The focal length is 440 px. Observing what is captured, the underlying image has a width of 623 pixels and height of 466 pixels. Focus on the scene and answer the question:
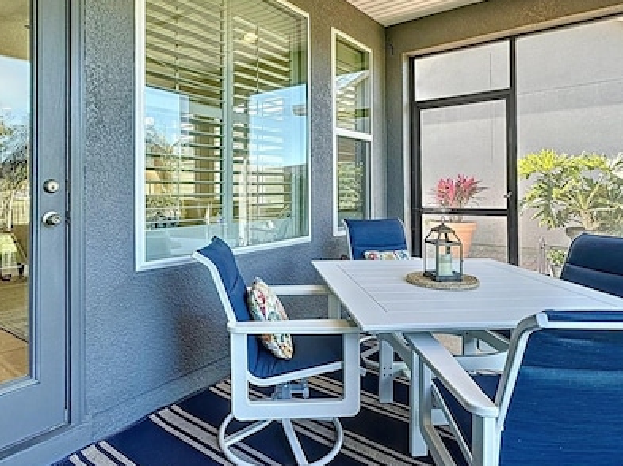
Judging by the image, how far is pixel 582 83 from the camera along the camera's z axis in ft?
13.2

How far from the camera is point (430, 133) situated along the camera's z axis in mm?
4848

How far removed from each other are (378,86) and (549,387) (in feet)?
13.6

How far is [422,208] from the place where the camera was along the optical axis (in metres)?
4.96

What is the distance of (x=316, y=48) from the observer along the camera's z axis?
3765mm

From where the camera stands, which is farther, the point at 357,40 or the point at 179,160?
the point at 357,40

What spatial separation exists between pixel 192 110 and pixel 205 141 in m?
0.22

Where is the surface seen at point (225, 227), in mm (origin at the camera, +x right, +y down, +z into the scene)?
(-583, -52, 2982)

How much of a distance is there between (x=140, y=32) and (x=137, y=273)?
1295 mm

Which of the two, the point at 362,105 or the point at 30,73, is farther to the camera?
the point at 362,105

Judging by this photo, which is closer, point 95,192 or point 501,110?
point 95,192

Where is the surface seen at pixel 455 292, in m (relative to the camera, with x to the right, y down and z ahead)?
(0.65, 0.25, 2.07)

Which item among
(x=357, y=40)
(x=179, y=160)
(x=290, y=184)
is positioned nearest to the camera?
(x=179, y=160)

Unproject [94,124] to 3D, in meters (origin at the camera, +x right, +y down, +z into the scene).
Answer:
(-1.06, -0.53, 2.06)

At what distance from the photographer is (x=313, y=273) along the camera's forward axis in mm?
3793

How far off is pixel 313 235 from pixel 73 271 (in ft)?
6.96

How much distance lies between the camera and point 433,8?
4330 millimetres

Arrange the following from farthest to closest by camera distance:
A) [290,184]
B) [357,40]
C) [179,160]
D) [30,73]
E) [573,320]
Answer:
[357,40] → [290,184] → [179,160] → [30,73] → [573,320]

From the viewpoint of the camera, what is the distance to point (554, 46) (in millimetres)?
4093

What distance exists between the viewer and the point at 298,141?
3.65 m

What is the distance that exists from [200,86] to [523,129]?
10.5 feet

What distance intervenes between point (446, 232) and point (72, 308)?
71.2 inches

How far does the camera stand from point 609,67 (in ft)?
12.8
